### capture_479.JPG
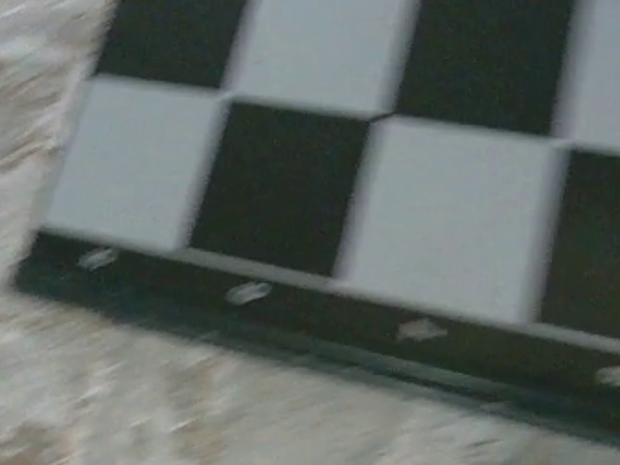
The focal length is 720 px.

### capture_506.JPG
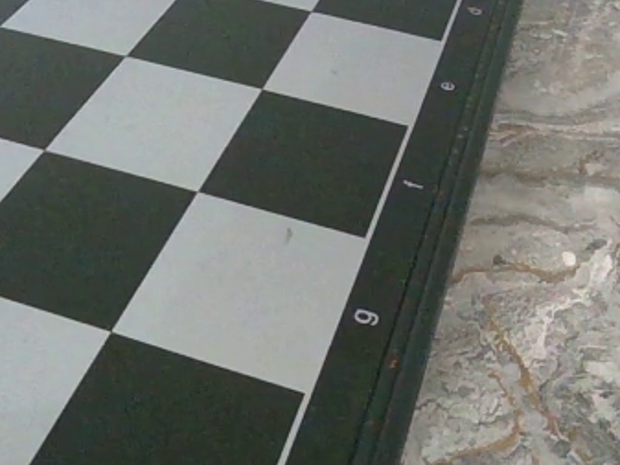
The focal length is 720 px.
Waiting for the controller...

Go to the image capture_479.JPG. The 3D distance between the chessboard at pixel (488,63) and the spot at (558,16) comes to 1.9cm.
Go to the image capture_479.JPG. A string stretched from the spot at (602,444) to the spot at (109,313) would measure 12.2cm.
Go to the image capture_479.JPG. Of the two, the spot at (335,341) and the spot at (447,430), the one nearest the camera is the spot at (335,341).
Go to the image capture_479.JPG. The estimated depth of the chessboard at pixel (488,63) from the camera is 16.1cm.
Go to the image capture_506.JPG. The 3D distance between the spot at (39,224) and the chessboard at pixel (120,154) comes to 2.6cm.
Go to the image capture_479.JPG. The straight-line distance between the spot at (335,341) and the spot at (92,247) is 6.5cm.
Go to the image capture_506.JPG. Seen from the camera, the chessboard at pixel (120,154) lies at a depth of 17.3cm.
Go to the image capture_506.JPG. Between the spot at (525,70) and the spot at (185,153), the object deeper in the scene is the spot at (525,70).
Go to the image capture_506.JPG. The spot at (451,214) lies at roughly 16.4cm from the camera.
